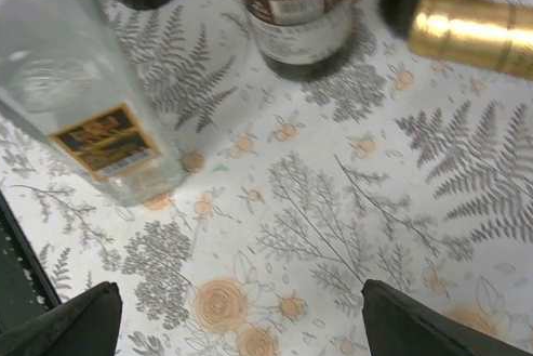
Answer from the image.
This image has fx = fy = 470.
Measured at the fingertips, my distance to the floral cloth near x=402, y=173 is 0.235 m.
Relative to the jaws, the side-to-side position of the wine bottle near x=402, y=0 is 0.109 m right.
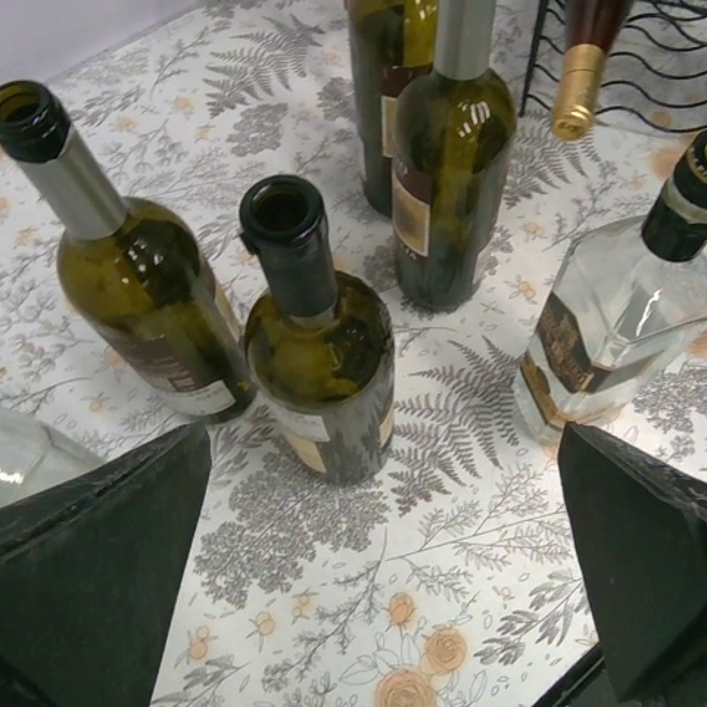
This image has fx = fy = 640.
Measured at the fingertips, my distance to the wine bottle near x=454, y=106 is 0.248 m.
Relative to the jaws, the side-to-side position of the dark bottle near x=581, y=92 is 0.132 m right.
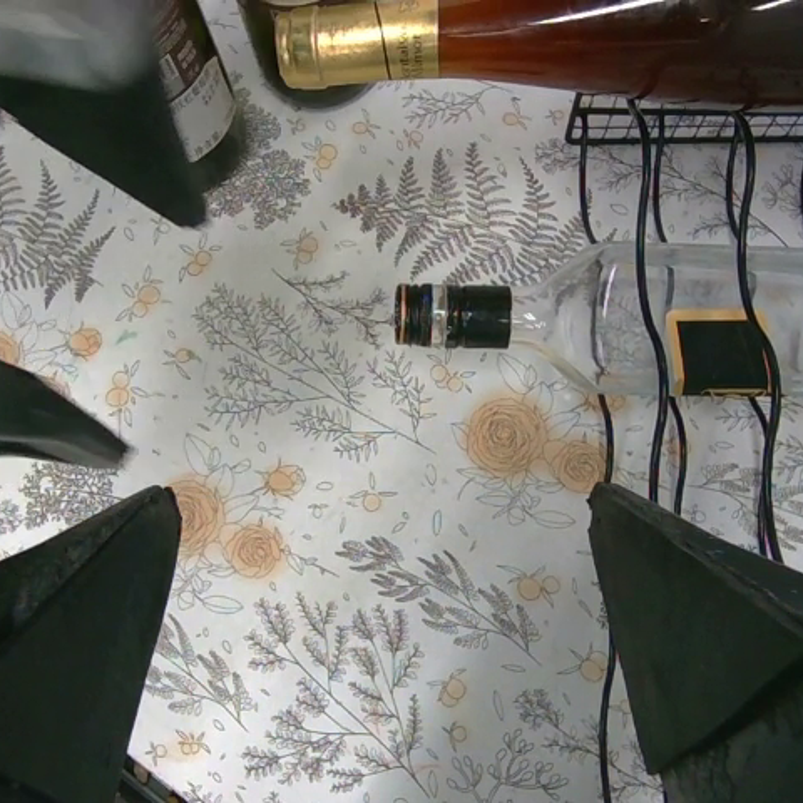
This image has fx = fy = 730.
Measured at the fingertips, my distance to the floral cloth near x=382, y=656 is 0.230 m.
Relative to the jaws, the side-to-side position of the dark bottle near x=204, y=107 is 0.090 m left.
